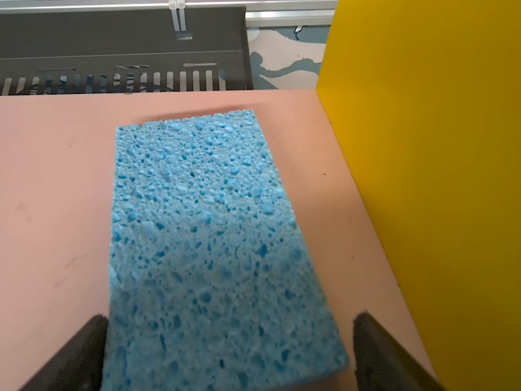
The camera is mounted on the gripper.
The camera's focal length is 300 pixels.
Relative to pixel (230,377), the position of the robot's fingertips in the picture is higher.
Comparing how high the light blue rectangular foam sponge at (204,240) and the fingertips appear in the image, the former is higher.
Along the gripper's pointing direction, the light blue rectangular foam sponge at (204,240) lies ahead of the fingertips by 2.7 centimeters.
